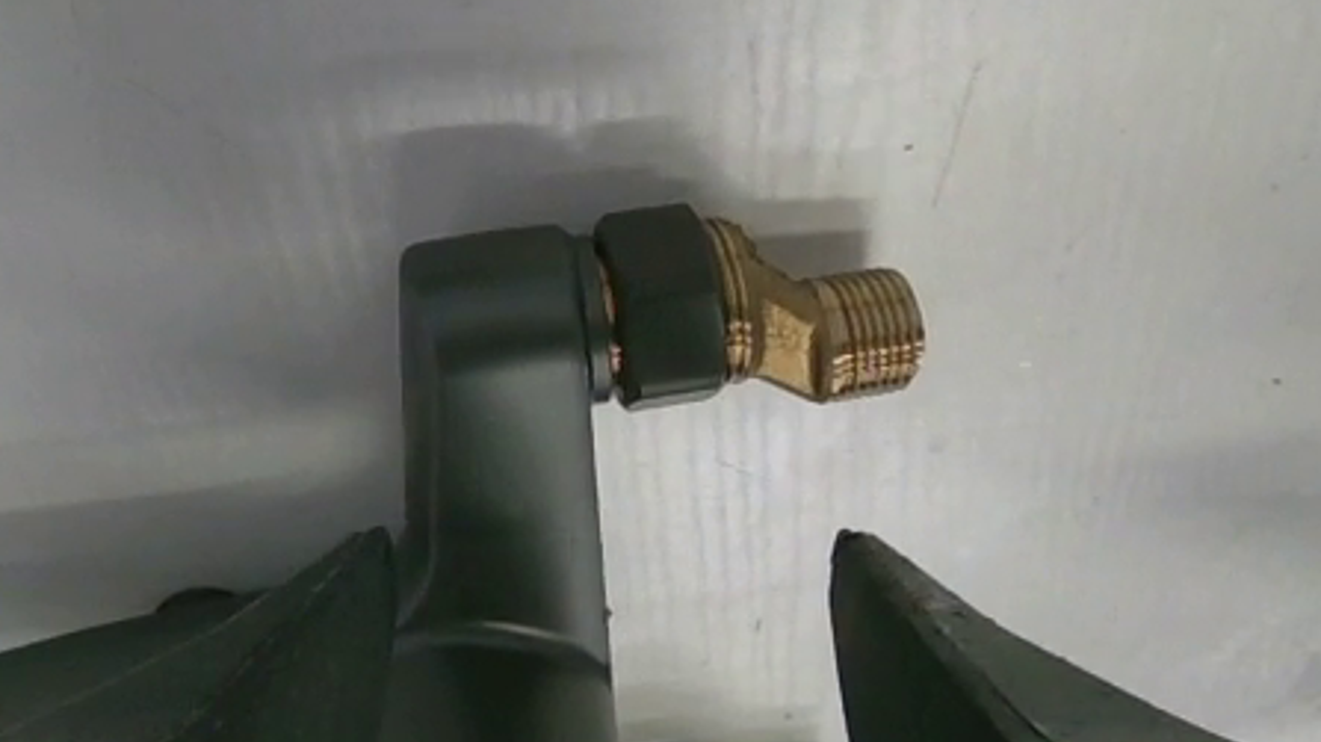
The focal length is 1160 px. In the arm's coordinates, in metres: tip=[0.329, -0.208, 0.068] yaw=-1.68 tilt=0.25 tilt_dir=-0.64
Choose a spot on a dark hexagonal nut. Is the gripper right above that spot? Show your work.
Dark hexagonal nut: at (660, 261)
Going straight down, the gripper lands at: (591, 430)
Gap right in the picture ≈ 0.011 m
Gap up in the picture ≈ 0.023 m
Picture right, in the arm's axes = (cos(yaw), sin(yaw)) = (cos(-1.68), sin(-1.68)) = (-0.109, -0.994)
Picture up, in the arm's axes = (-sin(yaw), cos(yaw)) = (0.994, -0.109)
Move = gap right * picture right + gap up * picture up = 0.011 * (-0.109, -0.994) + 0.023 * (0.994, -0.109) = (0.022, -0.013) m
Goal = tip + move = (0.329, -0.208) + (0.022, -0.013) = (0.351, -0.221) m
Length of the move = sqrt(0.022^2 + (-0.013)^2) = 0.026 m
Lined up (within 0.02 m)? 0.026 >= 0.02, so no
